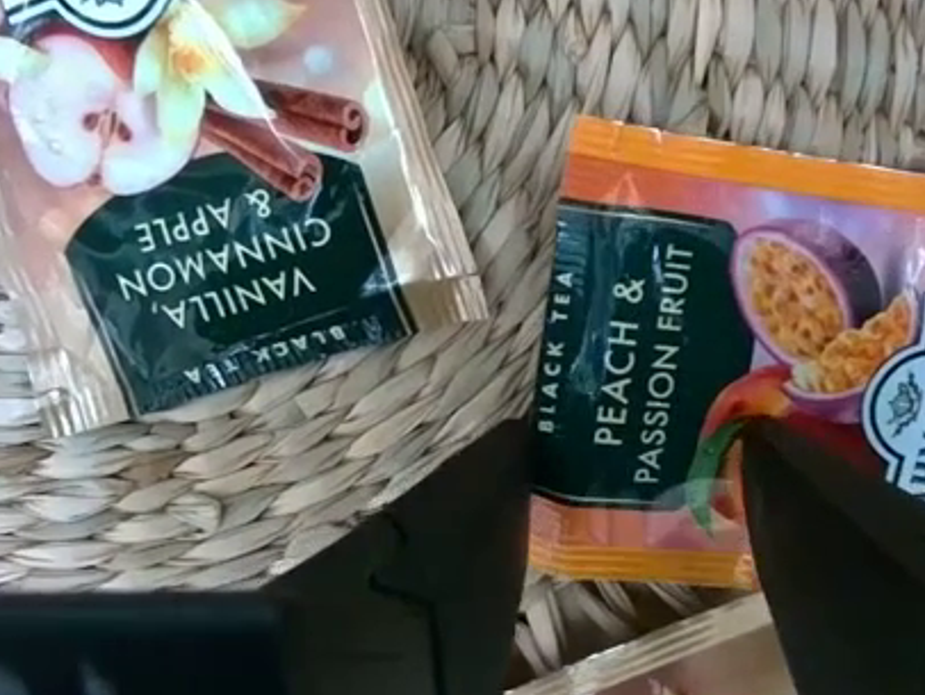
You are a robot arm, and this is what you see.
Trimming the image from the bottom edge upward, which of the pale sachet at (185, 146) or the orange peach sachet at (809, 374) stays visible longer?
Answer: the pale sachet
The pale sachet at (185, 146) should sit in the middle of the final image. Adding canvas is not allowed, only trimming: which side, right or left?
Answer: right
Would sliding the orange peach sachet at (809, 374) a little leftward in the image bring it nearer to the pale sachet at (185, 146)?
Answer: yes
